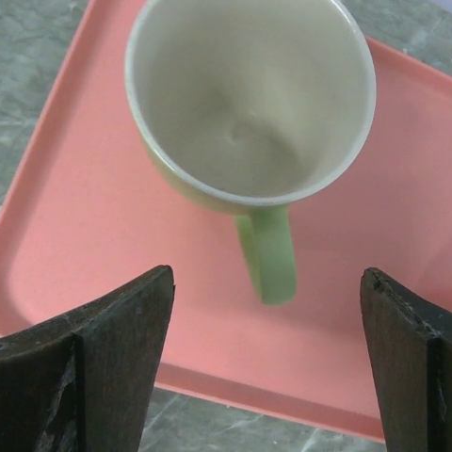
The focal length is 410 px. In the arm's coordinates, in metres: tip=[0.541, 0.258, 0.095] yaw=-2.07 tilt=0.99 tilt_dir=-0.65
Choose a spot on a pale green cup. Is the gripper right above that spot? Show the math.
Pale green cup: at (249, 140)
Where the gripper would land: (266, 275)
Gap right in the image ~ 0.002 m
Gap up in the image ~ 0.070 m
Image right, in the arm's axes = (cos(yaw), sin(yaw)) = (cos(-2.07), sin(-2.07)) = (-0.479, -0.878)
Image up, in the arm's axes = (-sin(yaw), cos(yaw)) = (0.878, -0.479)
Move = gap right * image right + gap up * image up = 0.002 * (-0.479, -0.878) + 0.070 * (0.878, -0.479) = (0.061, -0.035) m
New position = tip + move = (0.541, 0.258) + (0.061, -0.035) = (0.602, 0.223) m
Distance to move = sqrt(0.061**2 + (-0.035)**2) = 0.070 m
Lined up (within 0.02 m)? 0.070 >= 0.02, so no
